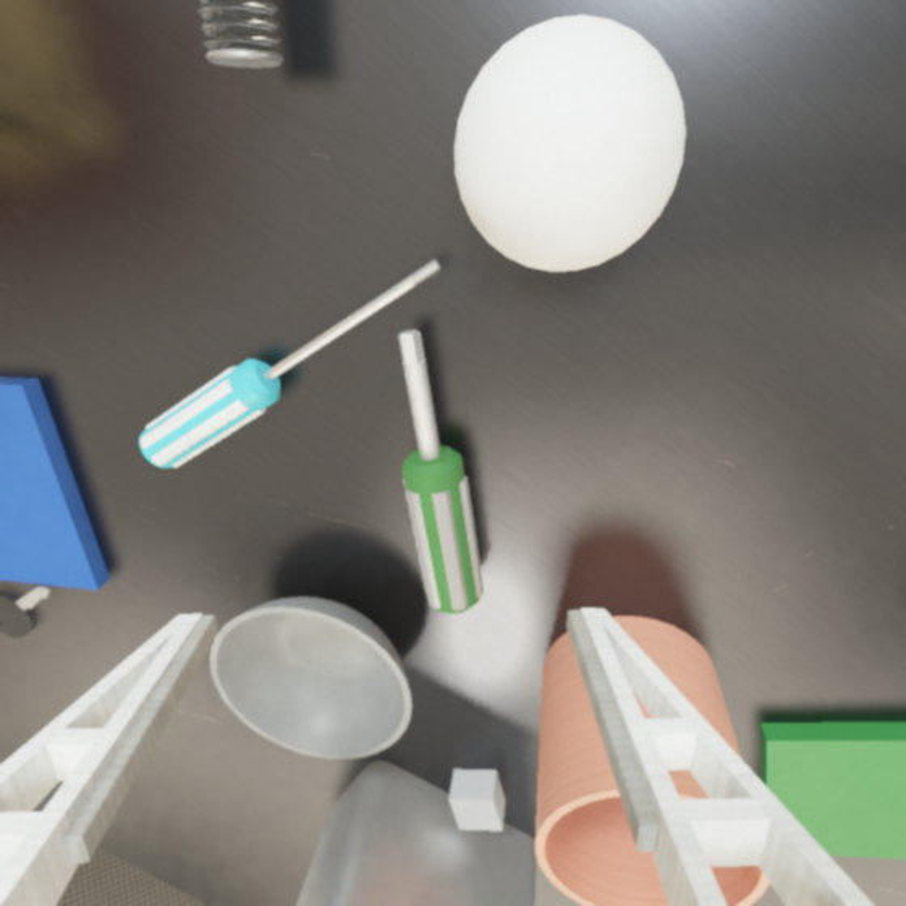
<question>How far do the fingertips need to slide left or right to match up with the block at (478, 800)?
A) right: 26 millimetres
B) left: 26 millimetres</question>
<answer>A)</answer>
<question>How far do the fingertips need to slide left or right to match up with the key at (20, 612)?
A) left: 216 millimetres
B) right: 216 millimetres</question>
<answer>A)</answer>
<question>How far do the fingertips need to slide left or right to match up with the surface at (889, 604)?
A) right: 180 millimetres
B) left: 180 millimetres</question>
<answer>A)</answer>
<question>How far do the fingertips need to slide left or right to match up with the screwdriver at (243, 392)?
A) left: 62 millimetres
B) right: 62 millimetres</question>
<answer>A)</answer>
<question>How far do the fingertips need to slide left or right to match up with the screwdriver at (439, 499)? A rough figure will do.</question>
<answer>Right: 8 millimetres</answer>
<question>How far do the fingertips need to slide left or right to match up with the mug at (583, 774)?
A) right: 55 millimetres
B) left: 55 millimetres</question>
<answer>A)</answer>
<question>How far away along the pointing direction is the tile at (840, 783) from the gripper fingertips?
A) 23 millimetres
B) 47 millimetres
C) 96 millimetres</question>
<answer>C)</answer>
